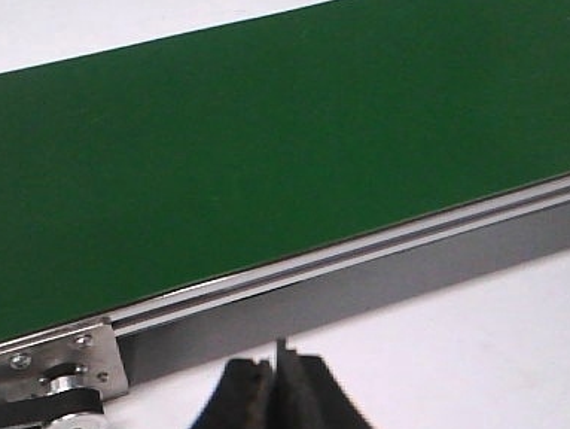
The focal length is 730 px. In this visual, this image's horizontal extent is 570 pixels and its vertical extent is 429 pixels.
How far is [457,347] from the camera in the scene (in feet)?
1.178

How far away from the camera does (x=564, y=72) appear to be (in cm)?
37.4

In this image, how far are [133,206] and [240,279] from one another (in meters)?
0.059

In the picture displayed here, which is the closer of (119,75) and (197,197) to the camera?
(197,197)

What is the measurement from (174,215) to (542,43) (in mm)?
214

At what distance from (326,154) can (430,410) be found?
0.422ft

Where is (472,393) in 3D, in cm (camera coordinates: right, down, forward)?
(8.9, 8.5, 34.5)

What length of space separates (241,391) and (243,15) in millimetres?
430

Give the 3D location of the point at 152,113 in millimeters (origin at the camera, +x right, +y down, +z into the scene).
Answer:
(-64, -48, 352)

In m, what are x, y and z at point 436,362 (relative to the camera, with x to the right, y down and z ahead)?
(0.074, 0.072, 0.354)

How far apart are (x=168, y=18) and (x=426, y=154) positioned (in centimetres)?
24.1

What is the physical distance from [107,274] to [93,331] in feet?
0.078

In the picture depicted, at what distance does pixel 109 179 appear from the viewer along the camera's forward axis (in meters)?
0.327

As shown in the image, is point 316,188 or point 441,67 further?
point 441,67

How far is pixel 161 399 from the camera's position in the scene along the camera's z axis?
339 mm

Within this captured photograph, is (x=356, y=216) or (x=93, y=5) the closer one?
(x=356, y=216)

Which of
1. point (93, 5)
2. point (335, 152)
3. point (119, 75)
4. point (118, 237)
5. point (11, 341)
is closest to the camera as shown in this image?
point (11, 341)

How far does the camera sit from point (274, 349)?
35.5 centimetres

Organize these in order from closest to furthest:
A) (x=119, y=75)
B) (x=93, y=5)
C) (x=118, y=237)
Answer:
(x=118, y=237), (x=119, y=75), (x=93, y=5)

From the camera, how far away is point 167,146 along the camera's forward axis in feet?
1.115

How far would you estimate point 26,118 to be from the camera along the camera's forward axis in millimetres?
348

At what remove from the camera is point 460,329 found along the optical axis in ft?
1.196

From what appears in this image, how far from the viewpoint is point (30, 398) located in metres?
0.302
